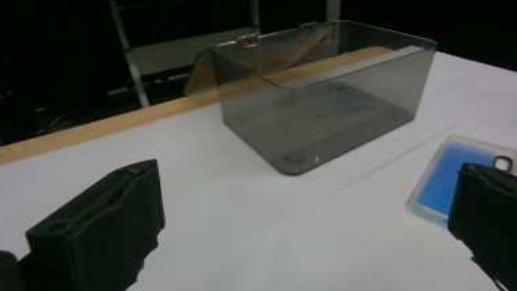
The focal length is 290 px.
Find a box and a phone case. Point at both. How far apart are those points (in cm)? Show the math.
Box: pixel (321, 82), depth ~ 25.7 cm
Phone case: pixel (462, 150), depth ~ 33.6 cm
Offset in the image plane ~ 18.4 cm
Depth offset = 33.6 - 25.7 = 7.9 cm
Straight-line distance = sqrt(offset in the image plane**2 + depth offset**2) = sqrt(18.4**2 + 7.9**2) = 20.0 cm
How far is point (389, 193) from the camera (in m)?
0.285
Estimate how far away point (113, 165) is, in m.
0.332
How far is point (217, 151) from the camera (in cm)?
34.8
